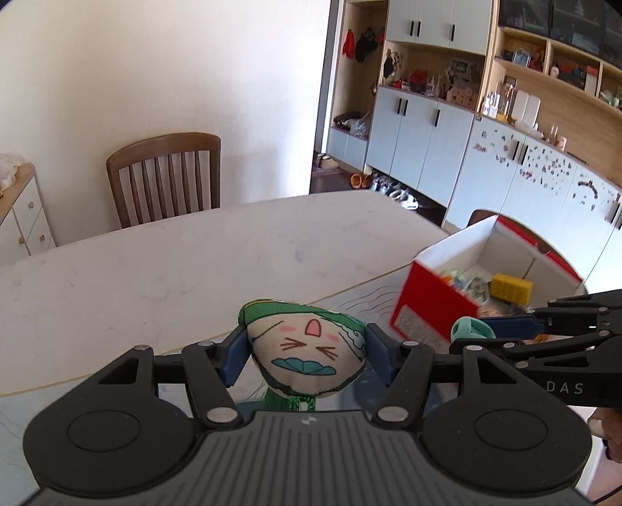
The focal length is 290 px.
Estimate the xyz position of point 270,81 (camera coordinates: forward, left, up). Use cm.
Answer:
(107.3, 16.1, 75.9)

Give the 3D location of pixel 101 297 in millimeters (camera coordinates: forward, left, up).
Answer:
(341, 299, -56)

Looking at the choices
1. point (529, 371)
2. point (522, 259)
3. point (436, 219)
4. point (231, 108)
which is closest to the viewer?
point (529, 371)

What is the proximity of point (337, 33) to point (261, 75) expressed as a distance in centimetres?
208.9

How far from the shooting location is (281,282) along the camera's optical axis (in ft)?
1.371

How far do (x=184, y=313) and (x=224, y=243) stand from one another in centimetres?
16.3

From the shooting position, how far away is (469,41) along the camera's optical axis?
1.405m

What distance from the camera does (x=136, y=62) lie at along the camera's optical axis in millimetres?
728

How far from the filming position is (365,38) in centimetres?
238.8

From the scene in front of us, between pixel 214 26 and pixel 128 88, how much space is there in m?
0.398

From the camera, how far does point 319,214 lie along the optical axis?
0.590 meters

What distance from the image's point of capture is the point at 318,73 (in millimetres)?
1163

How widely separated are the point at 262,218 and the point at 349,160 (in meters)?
2.611

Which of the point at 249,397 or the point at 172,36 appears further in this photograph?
the point at 172,36

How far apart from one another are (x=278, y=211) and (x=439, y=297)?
375 mm

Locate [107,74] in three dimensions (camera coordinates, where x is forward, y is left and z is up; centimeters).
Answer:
(68.8, 71.4, 65.7)

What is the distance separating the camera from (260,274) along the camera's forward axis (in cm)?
42.6

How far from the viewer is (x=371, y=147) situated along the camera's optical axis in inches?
102.40

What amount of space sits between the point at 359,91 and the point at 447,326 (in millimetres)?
3254

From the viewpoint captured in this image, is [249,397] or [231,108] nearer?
[249,397]

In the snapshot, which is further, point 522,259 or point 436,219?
point 436,219

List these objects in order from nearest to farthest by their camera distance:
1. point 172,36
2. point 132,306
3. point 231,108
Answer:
point 132,306 → point 172,36 → point 231,108

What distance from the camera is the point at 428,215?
2332mm
